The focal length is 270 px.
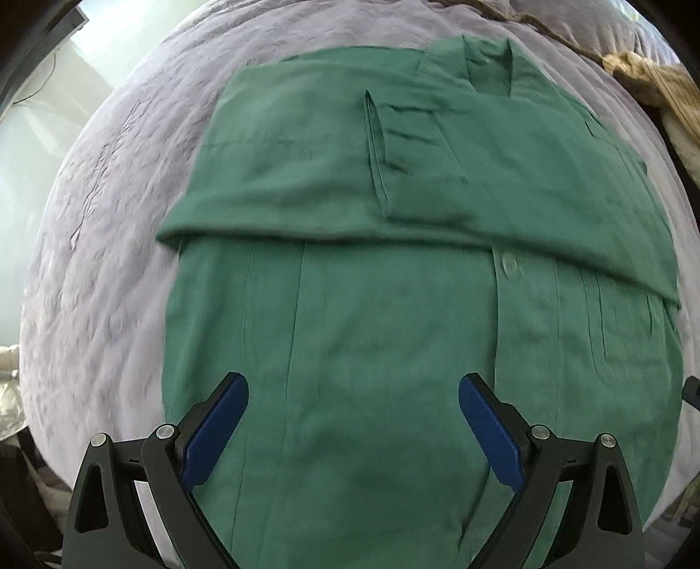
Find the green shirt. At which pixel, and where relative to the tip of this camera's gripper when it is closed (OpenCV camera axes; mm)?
(372, 350), offset (12, -4, 25)

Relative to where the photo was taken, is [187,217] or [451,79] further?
[451,79]

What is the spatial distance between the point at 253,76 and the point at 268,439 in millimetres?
321

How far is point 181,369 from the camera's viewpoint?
0.470 ft

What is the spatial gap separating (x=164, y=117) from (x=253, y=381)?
0.348 metres

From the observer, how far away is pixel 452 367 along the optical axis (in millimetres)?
154

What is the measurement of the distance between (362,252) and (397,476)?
14.1cm

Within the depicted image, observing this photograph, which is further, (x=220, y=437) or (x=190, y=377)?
(x=190, y=377)

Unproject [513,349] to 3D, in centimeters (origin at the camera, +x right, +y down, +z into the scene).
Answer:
(11.0, 3.5, 15.7)

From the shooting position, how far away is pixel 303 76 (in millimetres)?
194

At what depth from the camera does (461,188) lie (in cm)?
18.4

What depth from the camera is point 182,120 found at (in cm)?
22.2

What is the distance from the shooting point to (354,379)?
0.492 ft

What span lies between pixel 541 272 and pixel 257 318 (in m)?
0.205

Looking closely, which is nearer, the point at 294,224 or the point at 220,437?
the point at 220,437

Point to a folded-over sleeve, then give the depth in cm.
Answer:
(415, 145), 19.0 cm

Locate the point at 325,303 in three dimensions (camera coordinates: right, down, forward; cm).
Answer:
(-1.5, 0.4, 16.2)

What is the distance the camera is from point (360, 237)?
0.170 m

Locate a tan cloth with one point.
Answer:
[647,83]

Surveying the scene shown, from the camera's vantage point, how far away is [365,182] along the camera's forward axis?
7.15 inches
